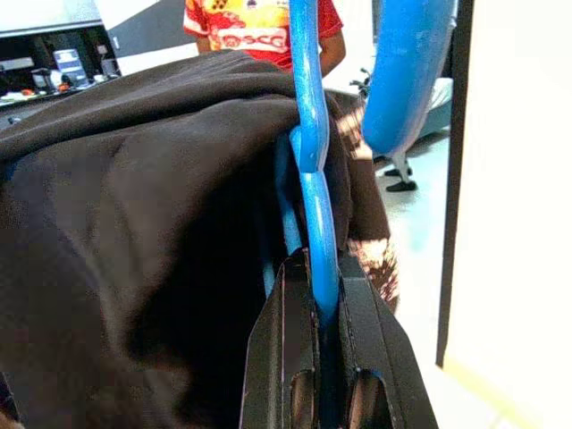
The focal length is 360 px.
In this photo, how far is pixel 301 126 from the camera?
0.085 m

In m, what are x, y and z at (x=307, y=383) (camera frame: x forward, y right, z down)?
(0.063, 0.004, 0.031)

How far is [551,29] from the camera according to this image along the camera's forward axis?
56.3cm

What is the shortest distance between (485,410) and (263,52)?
1223mm

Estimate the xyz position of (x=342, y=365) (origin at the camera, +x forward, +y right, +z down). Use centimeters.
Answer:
(6.9, 1.1, 3.0)

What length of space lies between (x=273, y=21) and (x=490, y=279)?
922 millimetres

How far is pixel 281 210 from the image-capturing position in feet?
0.346

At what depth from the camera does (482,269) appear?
2.801 ft

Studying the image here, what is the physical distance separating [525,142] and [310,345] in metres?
0.757

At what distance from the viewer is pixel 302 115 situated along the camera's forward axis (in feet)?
0.274

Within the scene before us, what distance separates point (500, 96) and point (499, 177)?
165 mm

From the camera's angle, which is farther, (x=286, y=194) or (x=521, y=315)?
(x=521, y=315)

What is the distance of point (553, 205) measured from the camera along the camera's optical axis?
67.1 centimetres

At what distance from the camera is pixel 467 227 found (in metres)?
0.834

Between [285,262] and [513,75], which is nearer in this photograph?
[285,262]

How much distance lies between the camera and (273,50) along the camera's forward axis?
3.585ft

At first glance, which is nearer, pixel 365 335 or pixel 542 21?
pixel 365 335

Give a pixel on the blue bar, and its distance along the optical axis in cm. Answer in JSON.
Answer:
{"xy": [315, 205], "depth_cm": 8.4}
